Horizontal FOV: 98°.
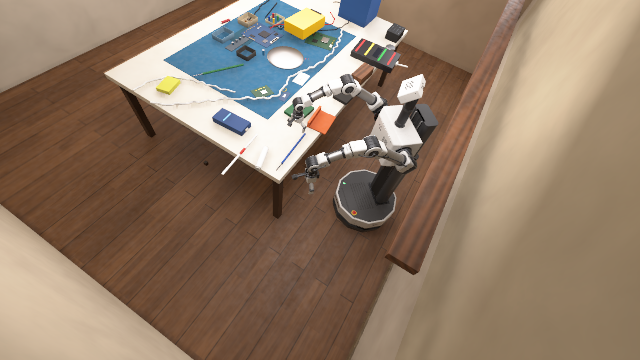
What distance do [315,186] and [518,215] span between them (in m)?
2.02

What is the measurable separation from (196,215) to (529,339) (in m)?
2.45

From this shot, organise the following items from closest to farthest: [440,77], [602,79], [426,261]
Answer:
1. [602,79]
2. [426,261]
3. [440,77]

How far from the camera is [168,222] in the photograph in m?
2.44

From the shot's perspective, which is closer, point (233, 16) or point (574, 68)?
point (574, 68)

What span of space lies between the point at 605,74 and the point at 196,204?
2696 mm

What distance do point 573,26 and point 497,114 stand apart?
580 millimetres

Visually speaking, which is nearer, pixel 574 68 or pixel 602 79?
pixel 602 79

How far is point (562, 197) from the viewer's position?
0.78 meters

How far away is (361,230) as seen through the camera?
8.364 ft

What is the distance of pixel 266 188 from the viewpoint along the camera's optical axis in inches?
108.20

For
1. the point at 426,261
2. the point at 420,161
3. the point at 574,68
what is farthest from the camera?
the point at 420,161

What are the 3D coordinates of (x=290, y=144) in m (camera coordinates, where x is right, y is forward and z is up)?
(-0.221, 2.111, 0.266)

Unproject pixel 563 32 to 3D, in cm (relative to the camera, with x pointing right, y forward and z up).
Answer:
(135.6, 156.6, 82.1)

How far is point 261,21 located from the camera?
2907 millimetres

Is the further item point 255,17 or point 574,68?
point 255,17

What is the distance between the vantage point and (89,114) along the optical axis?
2.93 meters

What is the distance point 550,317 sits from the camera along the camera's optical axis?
23.57 inches

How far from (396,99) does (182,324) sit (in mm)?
3367

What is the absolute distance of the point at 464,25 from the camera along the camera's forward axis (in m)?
3.89

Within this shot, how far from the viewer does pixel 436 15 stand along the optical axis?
13.069 ft

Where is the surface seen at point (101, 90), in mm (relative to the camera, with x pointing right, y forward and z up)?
(-2423, 3118, 993)

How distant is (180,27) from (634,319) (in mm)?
4835
